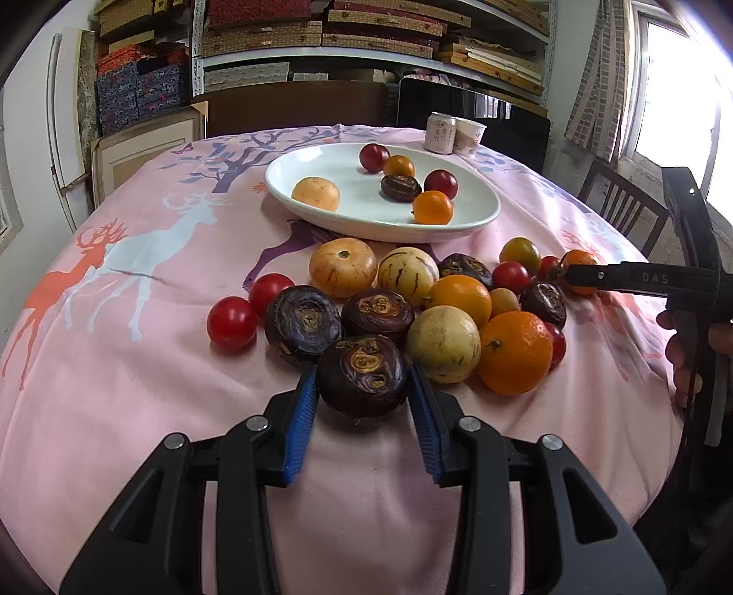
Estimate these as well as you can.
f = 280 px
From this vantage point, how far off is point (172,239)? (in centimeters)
21.4 centimeters or so.
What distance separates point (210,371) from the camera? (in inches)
It's 5.0 inches away.
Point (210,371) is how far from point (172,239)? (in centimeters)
16.1 centimeters
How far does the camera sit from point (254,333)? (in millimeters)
About 143 millimeters from the camera.
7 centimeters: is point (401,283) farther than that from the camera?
Yes
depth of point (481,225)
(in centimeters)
Roughly 21.5 centimeters.
